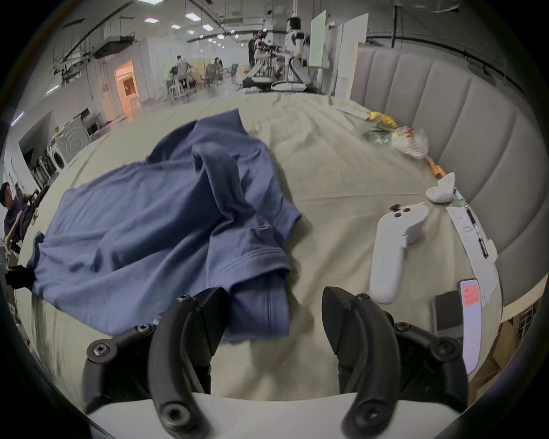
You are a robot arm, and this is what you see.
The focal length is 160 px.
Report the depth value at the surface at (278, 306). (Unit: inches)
5
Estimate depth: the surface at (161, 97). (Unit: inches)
141
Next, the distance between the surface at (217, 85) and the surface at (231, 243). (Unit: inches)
244
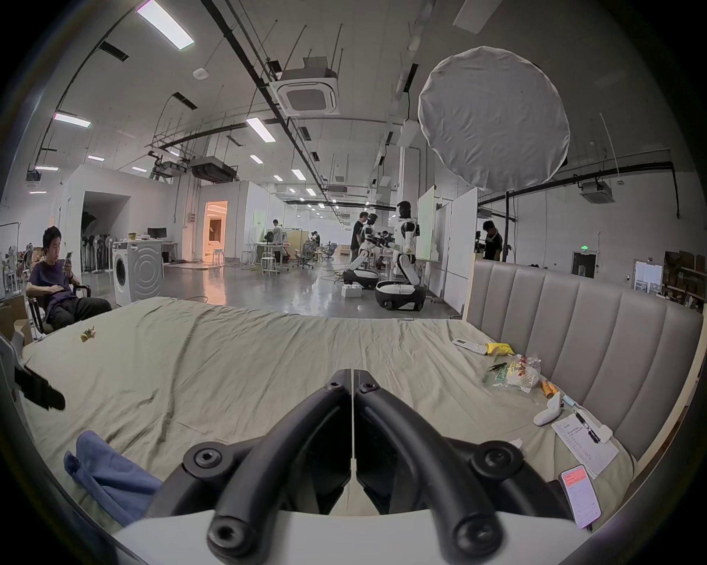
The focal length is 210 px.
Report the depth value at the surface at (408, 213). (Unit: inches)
115
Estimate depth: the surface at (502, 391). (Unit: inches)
18
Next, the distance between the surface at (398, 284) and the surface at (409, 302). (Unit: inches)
12
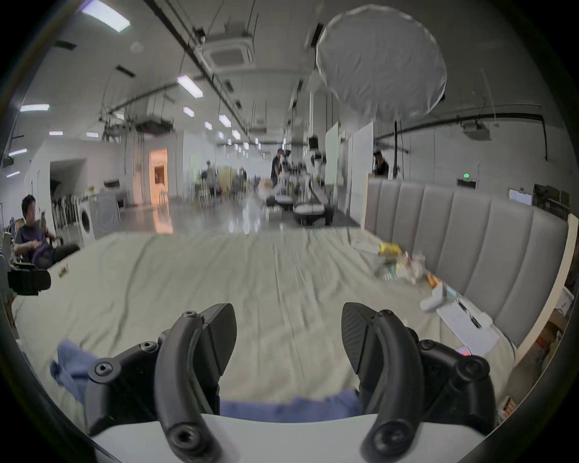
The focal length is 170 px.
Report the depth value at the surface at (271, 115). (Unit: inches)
255
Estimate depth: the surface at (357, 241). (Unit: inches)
35
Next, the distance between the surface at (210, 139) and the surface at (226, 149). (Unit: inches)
36
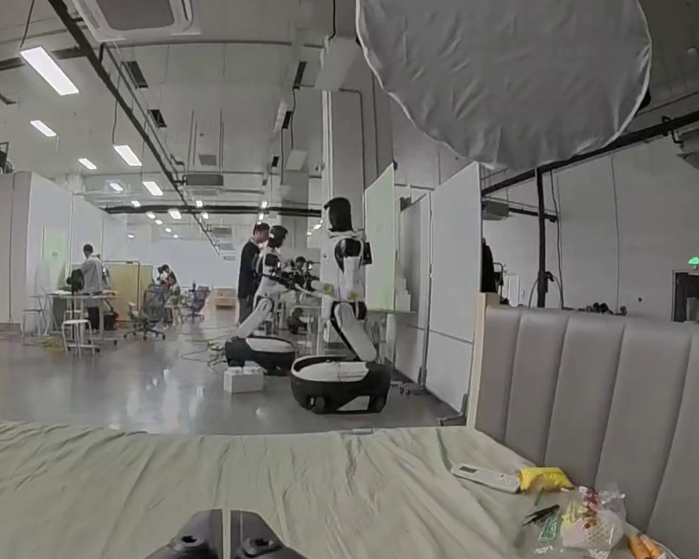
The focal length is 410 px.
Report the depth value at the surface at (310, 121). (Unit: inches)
279
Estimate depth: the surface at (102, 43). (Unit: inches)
156
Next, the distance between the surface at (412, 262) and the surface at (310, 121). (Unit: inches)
161
